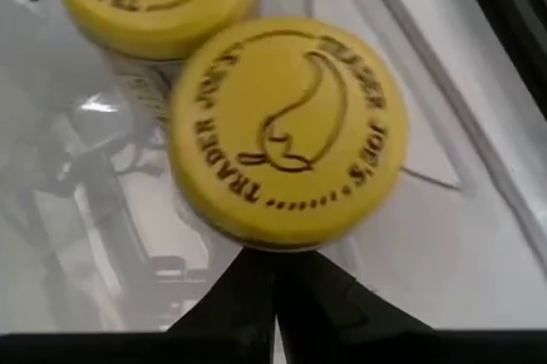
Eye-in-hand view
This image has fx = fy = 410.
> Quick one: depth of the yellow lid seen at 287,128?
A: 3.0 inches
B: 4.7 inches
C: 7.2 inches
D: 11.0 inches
A: 3.0 inches
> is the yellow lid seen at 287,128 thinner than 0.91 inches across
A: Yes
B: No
B: No
